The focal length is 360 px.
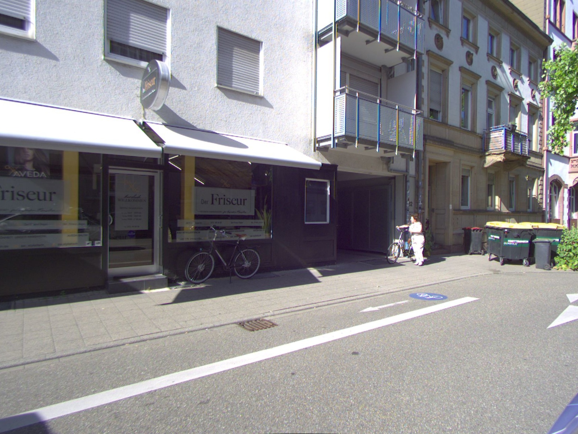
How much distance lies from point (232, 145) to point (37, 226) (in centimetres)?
362

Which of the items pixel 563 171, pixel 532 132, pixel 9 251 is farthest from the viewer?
pixel 563 171

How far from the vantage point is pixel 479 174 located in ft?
49.5

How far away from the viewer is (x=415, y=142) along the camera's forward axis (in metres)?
10.2

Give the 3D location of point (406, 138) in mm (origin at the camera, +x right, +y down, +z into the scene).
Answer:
(3383, -2165, 10130)

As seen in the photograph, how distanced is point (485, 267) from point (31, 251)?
36.6 feet

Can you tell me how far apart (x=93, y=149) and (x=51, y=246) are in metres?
2.38

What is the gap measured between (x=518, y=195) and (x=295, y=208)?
14.2m

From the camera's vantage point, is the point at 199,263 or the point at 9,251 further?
the point at 199,263

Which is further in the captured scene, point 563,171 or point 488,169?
point 563,171

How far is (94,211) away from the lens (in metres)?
11.0

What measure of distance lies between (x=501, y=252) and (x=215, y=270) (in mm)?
9293

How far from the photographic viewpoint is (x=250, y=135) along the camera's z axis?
27.8ft

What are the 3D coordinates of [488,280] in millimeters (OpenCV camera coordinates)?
(4929, 1516, 8670)

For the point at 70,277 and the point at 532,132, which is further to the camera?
the point at 532,132

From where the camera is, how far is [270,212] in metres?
9.21

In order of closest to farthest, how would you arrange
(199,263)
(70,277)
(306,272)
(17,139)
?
1. (17,139)
2. (70,277)
3. (199,263)
4. (306,272)

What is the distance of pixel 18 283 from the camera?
6.16 m

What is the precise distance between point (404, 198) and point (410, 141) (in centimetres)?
231

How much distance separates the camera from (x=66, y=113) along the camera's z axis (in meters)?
6.07

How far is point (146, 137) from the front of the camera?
5.89 meters

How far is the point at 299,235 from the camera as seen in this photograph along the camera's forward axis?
950cm

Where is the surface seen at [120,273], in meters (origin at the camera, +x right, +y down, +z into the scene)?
(-3.38, 1.10, 7.37)
